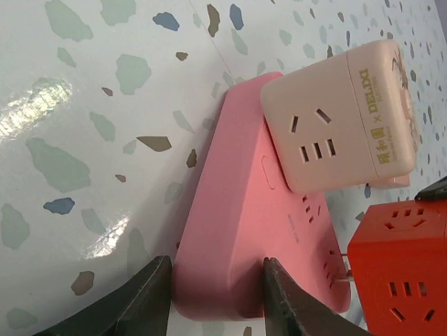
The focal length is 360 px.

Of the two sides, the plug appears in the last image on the right.
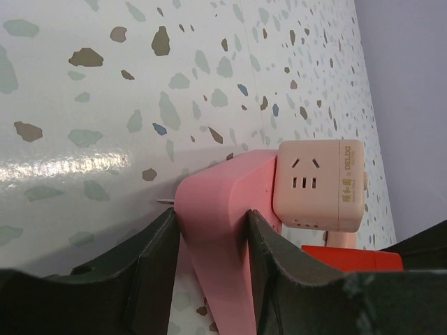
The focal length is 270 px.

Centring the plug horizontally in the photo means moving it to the left.
